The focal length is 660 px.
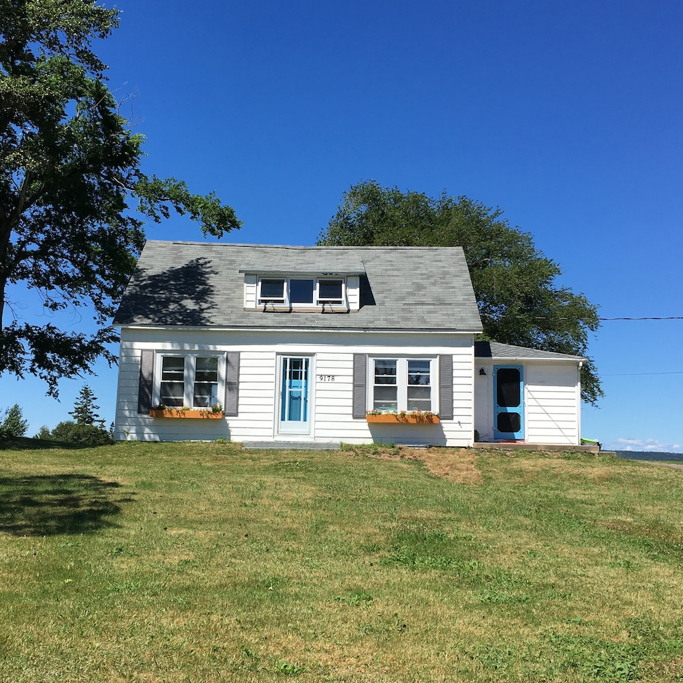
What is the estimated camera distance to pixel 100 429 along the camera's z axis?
28385 millimetres

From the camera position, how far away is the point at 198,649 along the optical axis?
15.8 feet

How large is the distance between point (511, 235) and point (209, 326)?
20.5 meters

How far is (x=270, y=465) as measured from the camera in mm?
15035

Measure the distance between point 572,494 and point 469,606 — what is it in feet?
25.0

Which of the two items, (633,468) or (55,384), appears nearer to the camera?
(633,468)

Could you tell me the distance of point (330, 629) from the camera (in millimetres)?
5353

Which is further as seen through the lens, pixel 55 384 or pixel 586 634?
pixel 55 384

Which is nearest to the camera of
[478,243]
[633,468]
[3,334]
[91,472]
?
[91,472]

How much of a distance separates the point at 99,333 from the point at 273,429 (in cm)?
884

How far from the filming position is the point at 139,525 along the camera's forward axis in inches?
343

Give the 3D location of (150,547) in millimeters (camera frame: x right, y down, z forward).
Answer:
(-2245, 2421, 7585)

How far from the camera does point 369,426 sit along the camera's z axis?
19.0m

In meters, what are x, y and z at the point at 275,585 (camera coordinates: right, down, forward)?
(-0.65, 2.42, 6.43)

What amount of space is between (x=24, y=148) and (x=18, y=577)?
17.2 metres

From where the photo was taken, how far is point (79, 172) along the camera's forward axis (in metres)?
22.2

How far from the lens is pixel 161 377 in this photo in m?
19.2

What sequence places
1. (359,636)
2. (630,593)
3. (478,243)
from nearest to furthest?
(359,636)
(630,593)
(478,243)

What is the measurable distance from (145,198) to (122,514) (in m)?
16.3

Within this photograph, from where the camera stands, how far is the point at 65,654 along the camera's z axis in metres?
4.59

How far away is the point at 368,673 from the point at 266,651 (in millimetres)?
788

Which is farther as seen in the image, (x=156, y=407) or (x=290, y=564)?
(x=156, y=407)

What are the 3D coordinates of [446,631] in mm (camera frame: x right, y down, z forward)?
(879, 2424, 5472)
